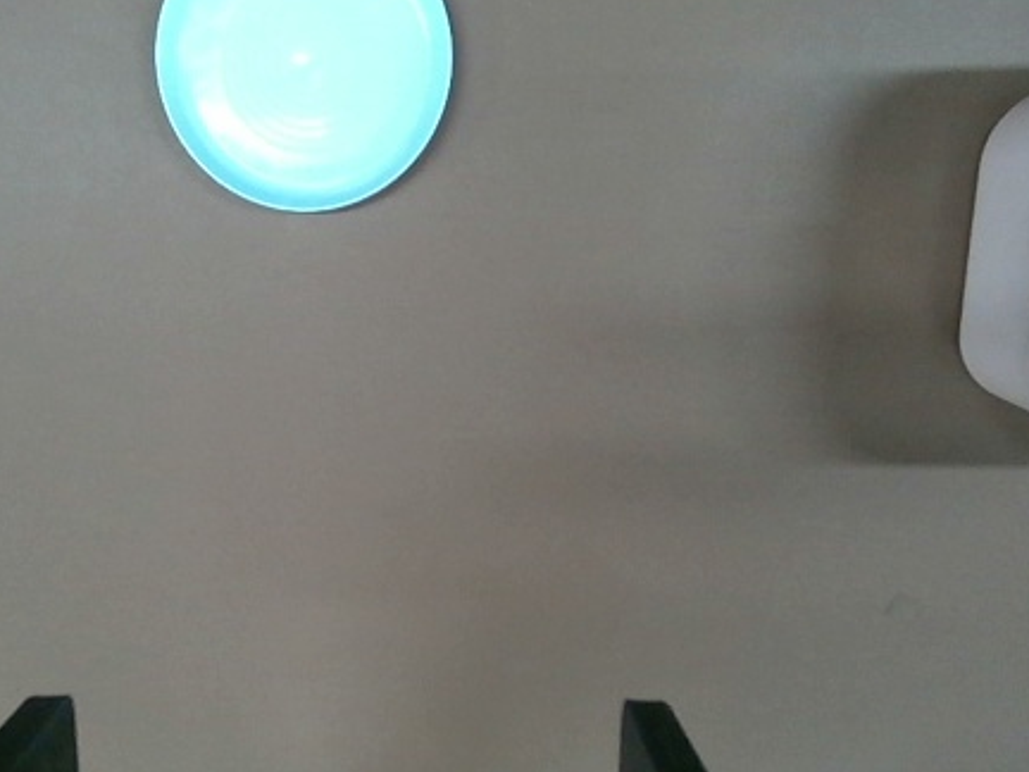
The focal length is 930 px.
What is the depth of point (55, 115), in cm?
59.8
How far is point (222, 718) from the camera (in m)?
0.685
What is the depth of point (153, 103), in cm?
59.4
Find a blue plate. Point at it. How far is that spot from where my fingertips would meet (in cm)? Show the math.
Where the fingertips would meet: at (347, 752), depth ≈ 16.4 cm
Blue plate: at (306, 25), depth ≈ 57.4 cm
Ahead = object depth - fingertip depth = 57.4 - 16.4 = 41.0 cm
Right of the fingertips ≈ -5.2 cm
Down from the fingertips ≈ -29.8 cm
Distance = sqrt(ahead^2 + right^2 + down^2) = sqrt(41.0^2 + (-5.2)^2 + (-29.8)^2) = 51.0 cm
